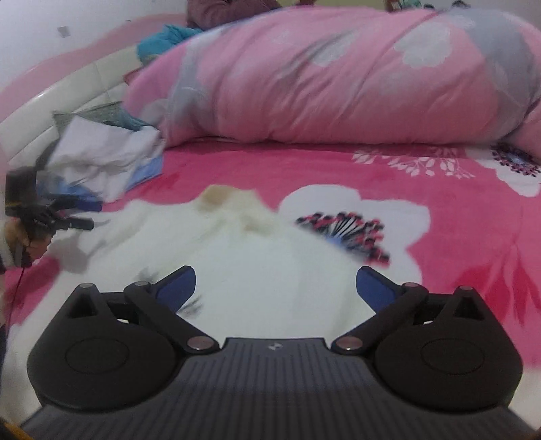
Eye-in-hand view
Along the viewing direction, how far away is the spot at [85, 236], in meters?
roughly 0.379m
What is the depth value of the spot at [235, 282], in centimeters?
roughly 25.4cm
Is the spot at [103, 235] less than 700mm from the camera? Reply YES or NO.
YES
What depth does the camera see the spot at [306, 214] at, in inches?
roughly 12.5in
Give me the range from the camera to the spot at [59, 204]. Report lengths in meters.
roughly 0.320m
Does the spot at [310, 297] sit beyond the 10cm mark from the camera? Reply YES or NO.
YES
